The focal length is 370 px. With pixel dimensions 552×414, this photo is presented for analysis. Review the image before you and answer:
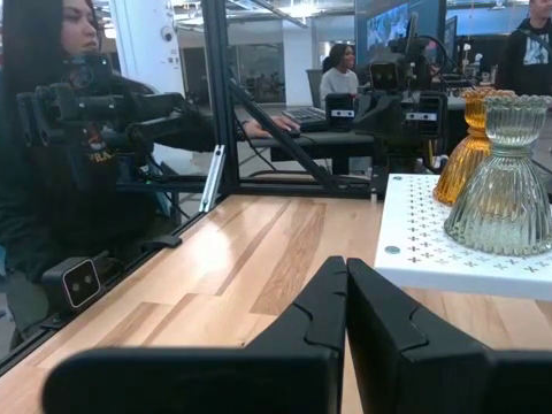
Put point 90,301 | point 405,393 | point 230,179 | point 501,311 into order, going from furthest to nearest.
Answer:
point 230,179, point 90,301, point 501,311, point 405,393

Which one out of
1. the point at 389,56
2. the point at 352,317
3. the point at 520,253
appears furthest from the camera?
the point at 389,56

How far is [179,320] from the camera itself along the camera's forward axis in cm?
41.6

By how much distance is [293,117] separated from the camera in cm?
129.3

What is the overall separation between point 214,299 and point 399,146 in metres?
0.465

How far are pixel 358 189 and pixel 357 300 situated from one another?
2.306ft

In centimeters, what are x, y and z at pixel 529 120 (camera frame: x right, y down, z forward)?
(15.1, -5.2, 20.8)

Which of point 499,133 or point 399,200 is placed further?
point 399,200

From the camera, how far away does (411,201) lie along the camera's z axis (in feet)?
1.054

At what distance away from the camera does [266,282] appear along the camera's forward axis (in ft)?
1.571

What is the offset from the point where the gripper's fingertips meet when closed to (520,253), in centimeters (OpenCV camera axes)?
(13.0, 0.9, 10.7)

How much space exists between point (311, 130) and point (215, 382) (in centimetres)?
117.7

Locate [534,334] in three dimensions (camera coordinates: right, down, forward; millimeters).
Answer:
(257, 127, 345)

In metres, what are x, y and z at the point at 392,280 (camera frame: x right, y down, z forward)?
(0.069, 0.043, 0.215)

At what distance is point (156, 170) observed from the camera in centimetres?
93.5

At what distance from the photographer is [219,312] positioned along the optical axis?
1.393 feet

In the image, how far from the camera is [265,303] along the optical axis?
43.4cm

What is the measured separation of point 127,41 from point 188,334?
394.8 centimetres

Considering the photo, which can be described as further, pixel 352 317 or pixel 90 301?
pixel 90 301

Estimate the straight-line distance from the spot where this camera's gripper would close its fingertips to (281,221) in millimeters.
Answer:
567

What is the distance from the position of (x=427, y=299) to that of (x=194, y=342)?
0.851ft

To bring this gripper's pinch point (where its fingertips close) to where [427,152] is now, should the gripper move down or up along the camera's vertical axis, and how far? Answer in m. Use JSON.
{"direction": "up", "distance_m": 0.128}

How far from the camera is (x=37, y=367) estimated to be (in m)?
0.363

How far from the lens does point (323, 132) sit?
1.161 meters

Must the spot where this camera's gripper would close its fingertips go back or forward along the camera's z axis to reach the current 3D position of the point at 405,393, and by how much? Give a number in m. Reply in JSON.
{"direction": "back", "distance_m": 0.054}

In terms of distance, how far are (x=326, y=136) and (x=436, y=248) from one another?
91.0cm

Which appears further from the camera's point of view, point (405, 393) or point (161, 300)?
point (161, 300)
